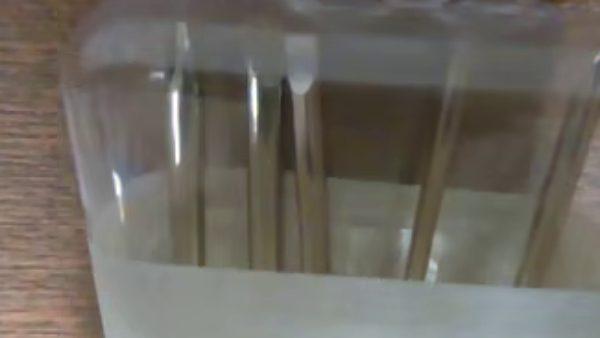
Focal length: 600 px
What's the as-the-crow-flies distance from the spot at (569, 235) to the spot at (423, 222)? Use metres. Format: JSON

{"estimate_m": 0.025}

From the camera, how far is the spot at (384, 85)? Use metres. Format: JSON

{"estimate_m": 0.088}

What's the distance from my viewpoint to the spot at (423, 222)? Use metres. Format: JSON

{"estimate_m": 0.095}

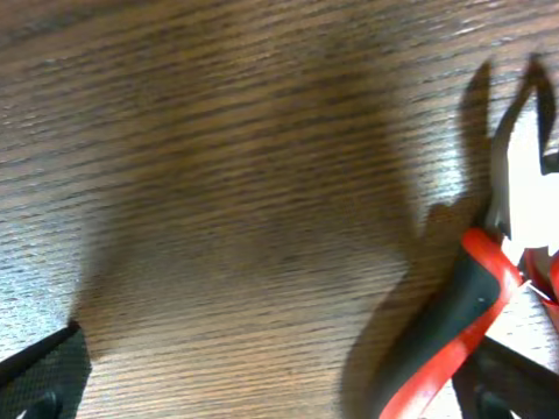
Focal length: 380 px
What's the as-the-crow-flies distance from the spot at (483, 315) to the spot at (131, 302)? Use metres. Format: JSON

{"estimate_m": 0.080}

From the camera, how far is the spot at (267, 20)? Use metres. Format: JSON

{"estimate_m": 0.066}

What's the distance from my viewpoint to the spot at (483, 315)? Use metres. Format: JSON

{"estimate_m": 0.081}

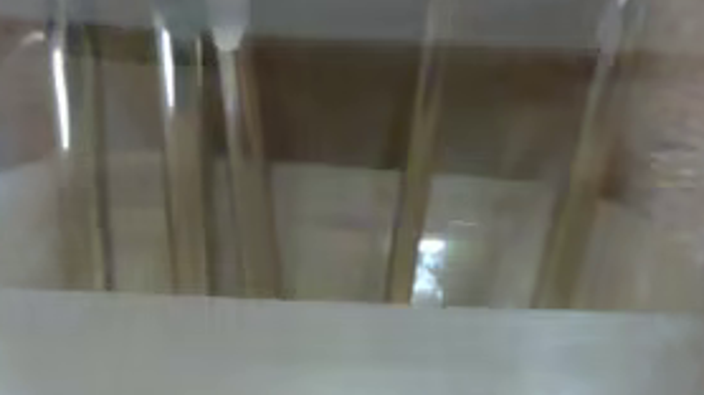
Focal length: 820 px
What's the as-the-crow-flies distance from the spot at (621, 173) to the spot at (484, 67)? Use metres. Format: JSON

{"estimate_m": 0.022}

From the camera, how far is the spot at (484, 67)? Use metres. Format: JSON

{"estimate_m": 0.086}

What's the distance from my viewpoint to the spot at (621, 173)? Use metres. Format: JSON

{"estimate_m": 0.094}

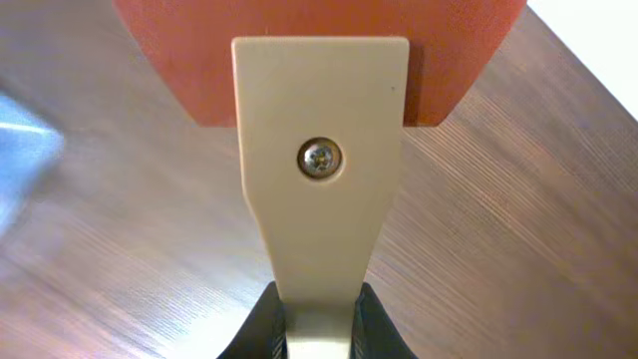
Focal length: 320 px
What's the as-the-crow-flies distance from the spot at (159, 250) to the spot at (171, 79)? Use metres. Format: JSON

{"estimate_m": 0.222}

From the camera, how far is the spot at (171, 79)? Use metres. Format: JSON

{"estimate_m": 0.065}

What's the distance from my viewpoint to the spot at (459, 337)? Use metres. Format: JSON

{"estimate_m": 0.302}

